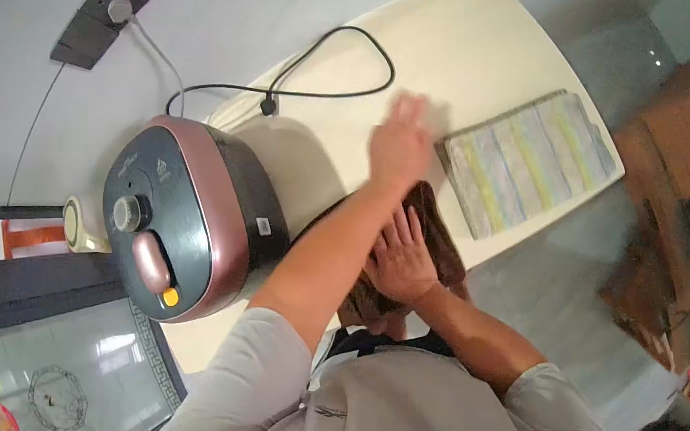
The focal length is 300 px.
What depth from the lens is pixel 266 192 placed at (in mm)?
538

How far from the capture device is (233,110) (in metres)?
0.626

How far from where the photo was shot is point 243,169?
0.529 meters

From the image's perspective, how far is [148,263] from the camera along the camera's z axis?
358 millimetres

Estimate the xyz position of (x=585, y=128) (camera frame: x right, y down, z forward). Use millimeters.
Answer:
(455, -168, 417)

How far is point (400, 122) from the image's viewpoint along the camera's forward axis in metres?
0.442

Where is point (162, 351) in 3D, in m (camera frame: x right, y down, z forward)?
(-1.291, 0.953, 1.677)

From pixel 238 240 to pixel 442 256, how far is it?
334mm

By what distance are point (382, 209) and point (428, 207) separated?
0.382 feet

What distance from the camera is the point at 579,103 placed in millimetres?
416

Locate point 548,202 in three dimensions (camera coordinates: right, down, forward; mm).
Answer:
(361, -24, 445)

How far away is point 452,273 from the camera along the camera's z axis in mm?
499

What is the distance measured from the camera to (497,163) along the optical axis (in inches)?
18.44

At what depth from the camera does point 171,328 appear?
142.6 cm
